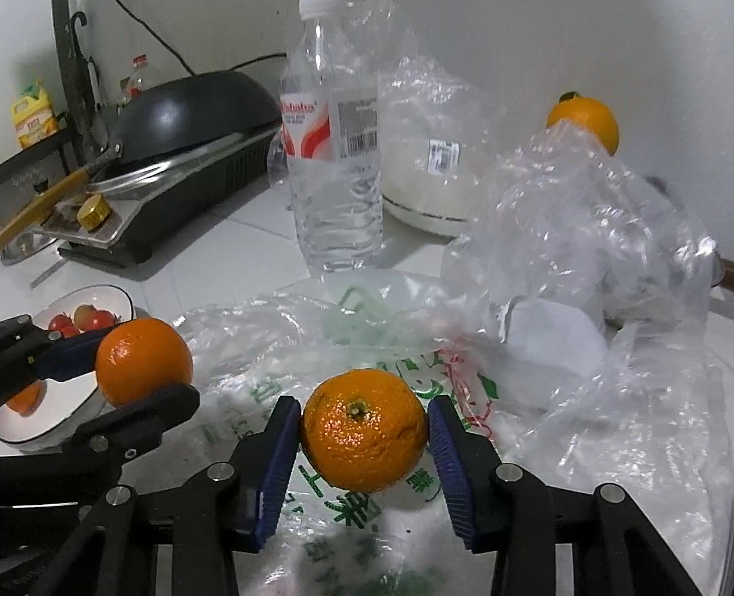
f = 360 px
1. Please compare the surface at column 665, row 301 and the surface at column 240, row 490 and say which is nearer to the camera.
surface at column 240, row 490
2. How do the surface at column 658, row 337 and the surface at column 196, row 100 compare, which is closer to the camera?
surface at column 658, row 337
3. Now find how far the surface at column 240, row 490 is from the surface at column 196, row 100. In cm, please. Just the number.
50.7
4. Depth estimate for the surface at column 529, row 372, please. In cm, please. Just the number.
15.4
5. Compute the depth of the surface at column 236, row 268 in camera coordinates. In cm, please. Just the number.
33.1
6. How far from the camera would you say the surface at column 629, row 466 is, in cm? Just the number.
12.9
